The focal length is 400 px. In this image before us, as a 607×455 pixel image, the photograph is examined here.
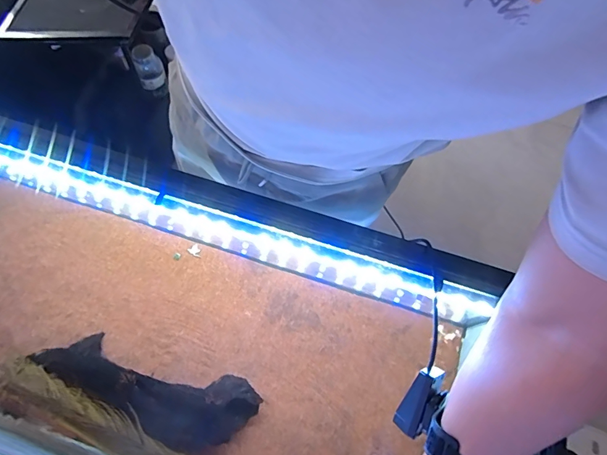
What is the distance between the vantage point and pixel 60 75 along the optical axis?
1092mm

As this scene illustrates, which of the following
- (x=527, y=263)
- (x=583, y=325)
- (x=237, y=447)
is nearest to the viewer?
(x=583, y=325)

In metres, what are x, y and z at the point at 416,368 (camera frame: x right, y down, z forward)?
(0.197, 0.250, 0.719)

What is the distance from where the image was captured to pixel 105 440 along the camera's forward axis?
50.5cm

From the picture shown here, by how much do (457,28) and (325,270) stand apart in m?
0.446

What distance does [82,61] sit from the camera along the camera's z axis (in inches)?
44.65

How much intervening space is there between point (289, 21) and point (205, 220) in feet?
1.258

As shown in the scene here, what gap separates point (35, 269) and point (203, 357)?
0.340 metres

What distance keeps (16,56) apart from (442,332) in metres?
1.205

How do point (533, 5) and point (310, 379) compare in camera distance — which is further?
point (310, 379)

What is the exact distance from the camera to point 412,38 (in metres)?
0.192

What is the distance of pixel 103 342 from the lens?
2.210 ft

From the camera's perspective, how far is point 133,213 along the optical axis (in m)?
0.606

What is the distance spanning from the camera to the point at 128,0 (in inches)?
34.60

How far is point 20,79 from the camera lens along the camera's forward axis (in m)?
1.011

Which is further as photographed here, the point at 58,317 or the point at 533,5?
the point at 58,317

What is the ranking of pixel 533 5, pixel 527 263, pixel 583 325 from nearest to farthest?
pixel 533 5 < pixel 583 325 < pixel 527 263

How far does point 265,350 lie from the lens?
0.713 meters

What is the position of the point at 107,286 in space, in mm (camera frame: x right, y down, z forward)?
(-358, 108, 708)

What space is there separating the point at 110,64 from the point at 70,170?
2.605 feet

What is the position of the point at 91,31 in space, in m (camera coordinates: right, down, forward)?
(-0.450, -0.412, 0.836)

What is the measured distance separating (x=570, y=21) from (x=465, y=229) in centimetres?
144.4

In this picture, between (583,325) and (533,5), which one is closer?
(533,5)
